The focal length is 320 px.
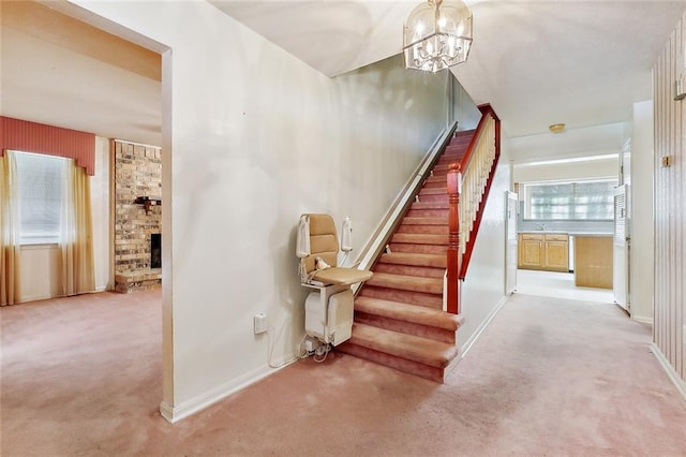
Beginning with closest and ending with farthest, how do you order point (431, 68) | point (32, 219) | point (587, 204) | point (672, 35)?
1. point (431, 68)
2. point (672, 35)
3. point (32, 219)
4. point (587, 204)

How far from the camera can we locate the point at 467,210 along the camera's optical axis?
307 cm

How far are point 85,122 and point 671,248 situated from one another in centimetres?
671

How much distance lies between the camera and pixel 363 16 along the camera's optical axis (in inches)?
83.4

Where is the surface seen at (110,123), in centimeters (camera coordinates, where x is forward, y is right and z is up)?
(457, -336, 151)

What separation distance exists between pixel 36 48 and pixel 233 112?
1953 mm

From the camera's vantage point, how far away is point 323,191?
2.96 metres

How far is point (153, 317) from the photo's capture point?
152 inches

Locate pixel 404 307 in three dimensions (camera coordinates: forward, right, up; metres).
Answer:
(2.90, 0.57, -0.72)

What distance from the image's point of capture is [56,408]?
1950 millimetres

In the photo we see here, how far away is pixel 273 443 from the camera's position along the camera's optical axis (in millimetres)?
1651

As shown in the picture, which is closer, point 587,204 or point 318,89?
point 318,89

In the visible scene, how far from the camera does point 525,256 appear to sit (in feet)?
26.6

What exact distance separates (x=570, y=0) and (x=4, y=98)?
554 cm

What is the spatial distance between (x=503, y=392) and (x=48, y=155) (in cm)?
638

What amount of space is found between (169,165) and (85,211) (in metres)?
4.41

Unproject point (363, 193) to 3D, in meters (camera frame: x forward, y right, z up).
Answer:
(3.63, 0.24, 0.40)

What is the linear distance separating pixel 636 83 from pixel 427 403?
373 centimetres

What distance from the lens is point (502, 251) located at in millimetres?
4438

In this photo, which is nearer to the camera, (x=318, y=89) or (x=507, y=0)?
(x=507, y=0)

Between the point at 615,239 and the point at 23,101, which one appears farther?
the point at 615,239

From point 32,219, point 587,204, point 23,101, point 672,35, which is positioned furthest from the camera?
point 587,204

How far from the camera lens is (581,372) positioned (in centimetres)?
245
